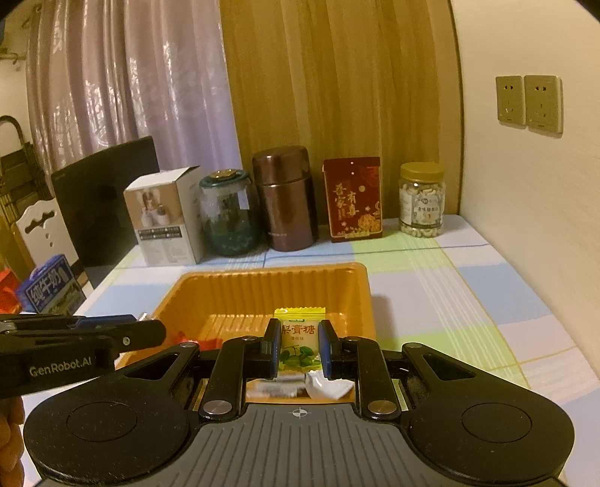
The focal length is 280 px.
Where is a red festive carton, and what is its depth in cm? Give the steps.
Position in the image: (353, 186)
Edge pixels: (326, 201), (380, 196)
Apparent span = sqrt((380 - 326)**2 + (201 - 196)**2) = 54 px
True span ~ 10.4 cm
Depth = focal length * true span / apparent span = 280 * 10.4 / 54 = 53.9 cm
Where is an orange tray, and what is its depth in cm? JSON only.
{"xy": [228, 305], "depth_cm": 40.5}
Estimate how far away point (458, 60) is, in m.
0.43
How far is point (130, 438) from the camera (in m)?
0.04
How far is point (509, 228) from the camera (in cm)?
41.3
